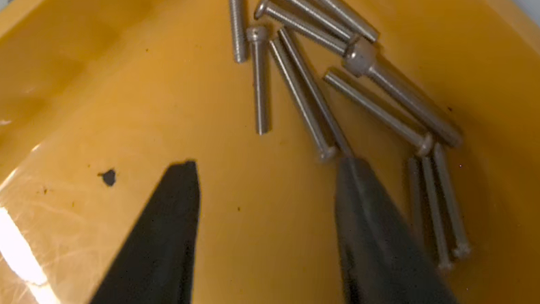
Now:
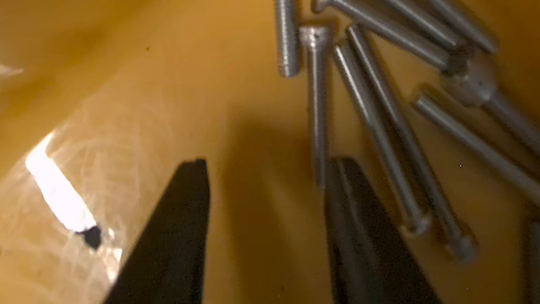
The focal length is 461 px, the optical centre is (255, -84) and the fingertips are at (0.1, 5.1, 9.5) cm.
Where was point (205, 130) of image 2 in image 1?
[186, 102]
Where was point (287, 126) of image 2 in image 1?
[240, 95]
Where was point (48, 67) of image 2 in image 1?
[80, 60]
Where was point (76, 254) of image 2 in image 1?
[98, 190]
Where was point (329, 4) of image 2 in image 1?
[264, 13]
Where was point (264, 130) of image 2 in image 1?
[224, 99]
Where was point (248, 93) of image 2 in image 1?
[214, 76]
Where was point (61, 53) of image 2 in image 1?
[88, 51]
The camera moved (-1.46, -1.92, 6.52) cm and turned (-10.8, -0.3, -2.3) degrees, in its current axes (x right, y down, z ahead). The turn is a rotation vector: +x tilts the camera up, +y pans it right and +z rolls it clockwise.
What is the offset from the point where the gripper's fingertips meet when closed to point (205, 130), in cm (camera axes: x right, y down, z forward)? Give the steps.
Same point in image 1: (186, 102)
Lens distortion: small
Without the rotation = (186, 102) rotated by (10.8, 0.3, 2.3) degrees = (187, 4)
Shift in y = 4 − 130 = -126 px
Pixels from centre = 4 − (-84) = 88 px
Depth = (focal length × move down − pixels from centre × move ahead) ÷ shift = (461 × (-1.92) − 88 × 6.52) ÷ (-126) = (-885.12 − 573.76) ÷ (-126) = -1458.88 ÷ (-126) = 11.6 cm
Right of the camera ≈ -1.2 cm
Down from the camera ≈ 5.0 cm
Offset = (right, down, depth) − fingertips = (-1.2, 5.0, 11.6) − (0.1, 5.1, 9.5) = (-1.3, -0.1, 2.1) cm
Between the fingers? no
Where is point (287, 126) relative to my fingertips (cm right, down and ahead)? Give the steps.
Same point in image 1: (240, 95)
Lens distortion: small
Without the rotation = (240, 95) rotated by (10.8, 0.3, 2.3) degrees = (238, 0)
Shift in y = 0 − 126 = -126 px
Pixels from centre = 0 − (-84) = 84 px
Depth = (focal length × move down − pixels from centre × move ahead) ÷ shift = (461 × (-1.92) − 84 × 6.52) ÷ (-126) = (-885.12 − 547.68) ÷ (-126) = -1432.8 ÷ (-126) = 11.4 cm
Right of the camera ≈ 0.8 cm
Down from the camera ≈ 4.8 cm
Offset = (right, down, depth) − fingertips = (0.8, 4.8, 11.4) − (0.1, 5.1, 9.5) = (0.7, -0.3, 1.9) cm
Between the fingers? no
